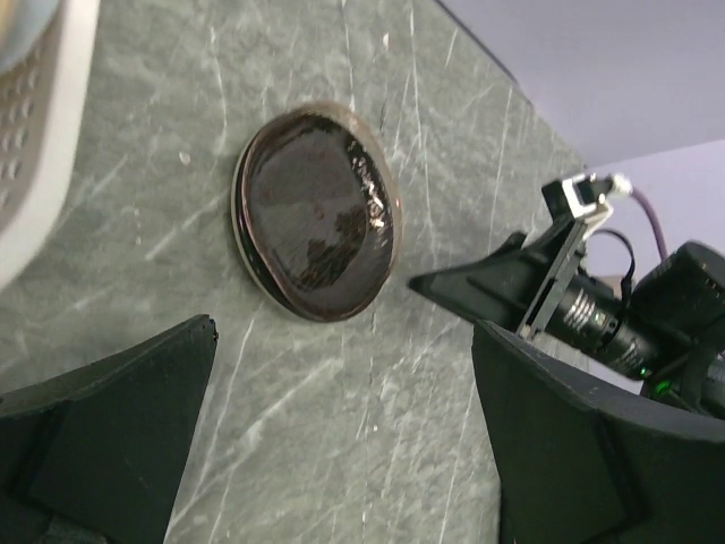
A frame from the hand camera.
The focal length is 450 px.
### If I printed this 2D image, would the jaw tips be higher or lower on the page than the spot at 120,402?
higher

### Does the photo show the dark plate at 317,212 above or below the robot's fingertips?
above

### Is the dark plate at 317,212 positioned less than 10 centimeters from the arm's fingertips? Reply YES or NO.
NO

